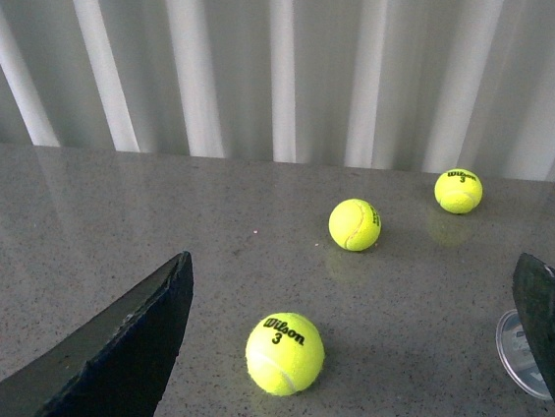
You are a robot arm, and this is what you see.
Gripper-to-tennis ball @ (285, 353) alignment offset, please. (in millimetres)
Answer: Left: 32 mm / down: 209 mm.
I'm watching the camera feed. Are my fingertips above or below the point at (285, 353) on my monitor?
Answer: Above.
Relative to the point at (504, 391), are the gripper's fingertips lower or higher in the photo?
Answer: Higher.
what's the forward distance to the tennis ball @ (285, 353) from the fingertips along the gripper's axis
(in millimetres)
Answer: 132 mm.
